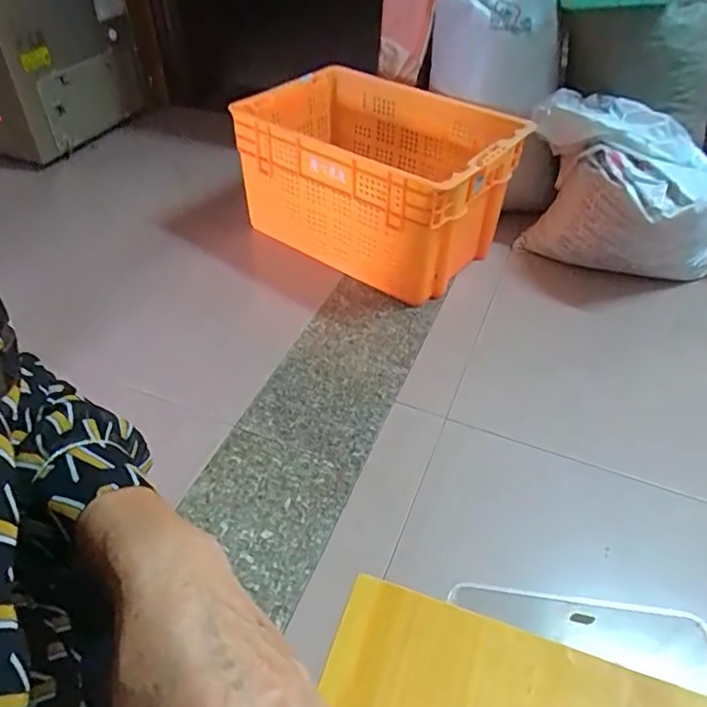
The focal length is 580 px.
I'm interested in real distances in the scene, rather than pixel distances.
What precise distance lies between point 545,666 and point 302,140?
1.106 metres

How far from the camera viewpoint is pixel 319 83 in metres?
1.485

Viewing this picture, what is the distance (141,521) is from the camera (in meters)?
0.276

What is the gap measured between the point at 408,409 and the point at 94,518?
0.853m

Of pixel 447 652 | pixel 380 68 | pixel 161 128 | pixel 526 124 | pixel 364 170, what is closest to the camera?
pixel 447 652

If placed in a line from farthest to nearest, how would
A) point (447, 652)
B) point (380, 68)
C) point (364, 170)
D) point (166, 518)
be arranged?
point (380, 68)
point (364, 170)
point (447, 652)
point (166, 518)

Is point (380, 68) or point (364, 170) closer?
point (364, 170)

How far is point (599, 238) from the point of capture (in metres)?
1.383

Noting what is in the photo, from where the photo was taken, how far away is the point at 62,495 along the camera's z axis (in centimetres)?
29.4

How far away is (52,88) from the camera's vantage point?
5.413ft

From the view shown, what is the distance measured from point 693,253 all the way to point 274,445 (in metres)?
1.110

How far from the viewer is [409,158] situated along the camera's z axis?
150.2 cm

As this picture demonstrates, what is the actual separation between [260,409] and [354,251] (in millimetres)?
450

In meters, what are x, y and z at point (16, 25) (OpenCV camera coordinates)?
(-0.889, -0.864, 1.517)

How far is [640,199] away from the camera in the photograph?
1.222 metres

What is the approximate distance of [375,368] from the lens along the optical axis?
1.171 meters

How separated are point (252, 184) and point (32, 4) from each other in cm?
80.3

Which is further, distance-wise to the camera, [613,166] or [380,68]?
[380,68]

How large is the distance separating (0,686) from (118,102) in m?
1.970

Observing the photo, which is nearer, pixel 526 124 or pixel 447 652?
pixel 447 652

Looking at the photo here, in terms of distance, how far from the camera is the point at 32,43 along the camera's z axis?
1551 mm

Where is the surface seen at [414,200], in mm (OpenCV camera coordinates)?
(115, -291, 1094)

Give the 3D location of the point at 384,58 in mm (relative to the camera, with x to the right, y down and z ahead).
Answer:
(80, -768, 1497)
